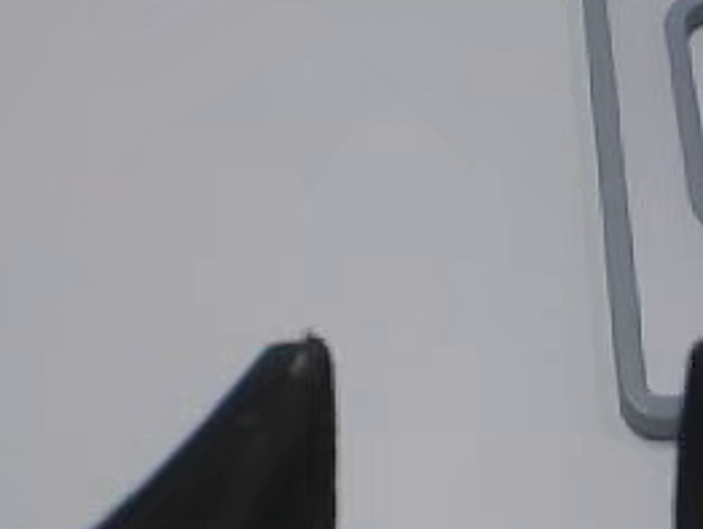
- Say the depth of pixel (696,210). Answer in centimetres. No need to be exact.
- I'd say 41 cm.
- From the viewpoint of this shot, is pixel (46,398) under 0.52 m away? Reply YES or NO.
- YES
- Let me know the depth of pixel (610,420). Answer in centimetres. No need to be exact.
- It's about 38 cm away.
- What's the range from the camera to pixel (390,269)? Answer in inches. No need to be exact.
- 16 in.
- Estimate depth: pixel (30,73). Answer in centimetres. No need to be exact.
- That's 48 cm.
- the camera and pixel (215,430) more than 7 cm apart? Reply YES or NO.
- YES
